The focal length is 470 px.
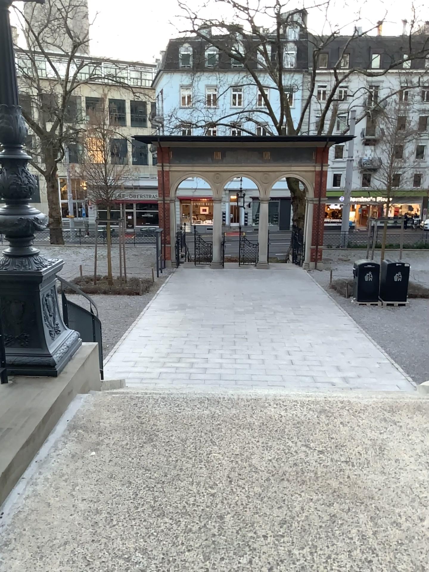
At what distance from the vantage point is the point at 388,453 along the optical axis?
2.75m

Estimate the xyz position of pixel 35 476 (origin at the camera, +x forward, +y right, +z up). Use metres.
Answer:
(2.53, -0.95, -1.05)

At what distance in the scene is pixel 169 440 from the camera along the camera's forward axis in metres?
2.89

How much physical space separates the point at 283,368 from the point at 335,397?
0.88 m

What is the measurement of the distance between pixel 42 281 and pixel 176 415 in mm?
1412

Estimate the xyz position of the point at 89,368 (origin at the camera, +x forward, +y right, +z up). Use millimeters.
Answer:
(3805, -999, -715)

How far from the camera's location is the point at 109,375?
4070 millimetres

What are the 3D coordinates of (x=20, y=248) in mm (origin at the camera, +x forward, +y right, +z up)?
(3434, -1404, 230)

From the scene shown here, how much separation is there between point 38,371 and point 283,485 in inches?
75.6

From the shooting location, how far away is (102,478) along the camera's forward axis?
8.25ft

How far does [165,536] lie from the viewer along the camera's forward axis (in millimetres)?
2129

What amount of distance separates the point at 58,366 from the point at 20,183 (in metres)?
1.34

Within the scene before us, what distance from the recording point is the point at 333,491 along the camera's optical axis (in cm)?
242

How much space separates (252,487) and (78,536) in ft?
2.87

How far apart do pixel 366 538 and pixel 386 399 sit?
4.75 feet

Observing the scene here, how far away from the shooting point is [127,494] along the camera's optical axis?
94.3 inches

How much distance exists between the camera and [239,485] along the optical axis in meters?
2.46

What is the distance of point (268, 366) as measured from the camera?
14.3 ft
